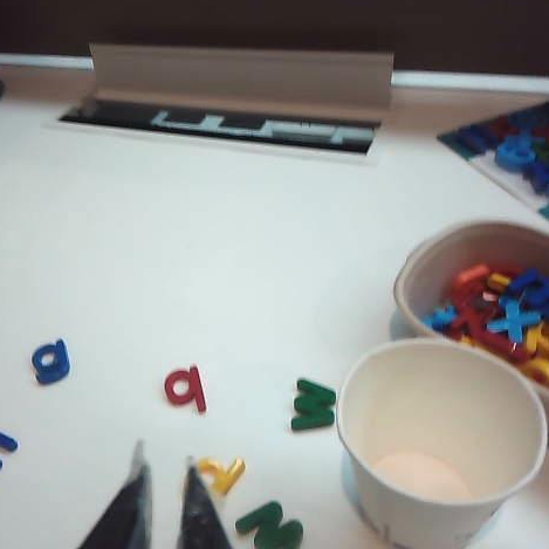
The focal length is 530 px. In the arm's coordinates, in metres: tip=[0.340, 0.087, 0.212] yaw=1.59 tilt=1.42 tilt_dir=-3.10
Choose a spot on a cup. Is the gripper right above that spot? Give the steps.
Cup: at (443, 444)
Going straight down, the gripper lands: below the image
Gap right in the image ≈ 0.096 m
Gap up in the image ≈ 0.097 m
Image right, in the arm's axes = (cos(yaw), sin(yaw)) = (cos(1.59), sin(1.59)) = (-0.019, 1.000)
Image up, in the arm's axes = (-sin(yaw), cos(yaw)) = (-1.000, -0.019)
Move = gap right * image right + gap up * image up = 0.096 * (-0.019, 1.000) + 0.097 * (-1.000, -0.019) = (-0.099, 0.094) m
New position = tip + move = (0.340, 0.087) + (-0.099, 0.094) = (0.241, 0.181) m
Distance to move = sqrt((-0.099)^2 + 0.094^2) = 0.137 m
Lined up (within 0.02 m)? 0.137 >= 0.02, so no
